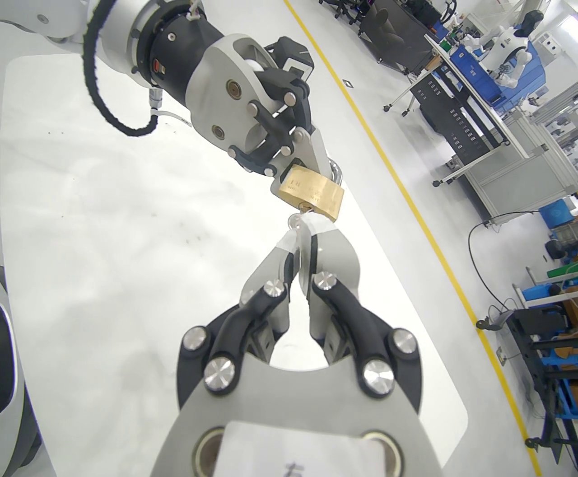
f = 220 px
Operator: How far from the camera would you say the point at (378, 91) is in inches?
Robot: 112.9
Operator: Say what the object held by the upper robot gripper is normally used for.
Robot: Locking things shut
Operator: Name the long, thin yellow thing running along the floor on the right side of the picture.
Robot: A floor marking line
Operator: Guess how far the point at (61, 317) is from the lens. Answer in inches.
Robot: 9.2
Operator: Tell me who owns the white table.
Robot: Can't tell from the photo
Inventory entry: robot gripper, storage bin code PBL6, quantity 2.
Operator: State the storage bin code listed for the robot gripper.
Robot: The storage bin code for the robot gripper is PBL6.
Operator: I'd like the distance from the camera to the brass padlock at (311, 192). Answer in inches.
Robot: 6.9
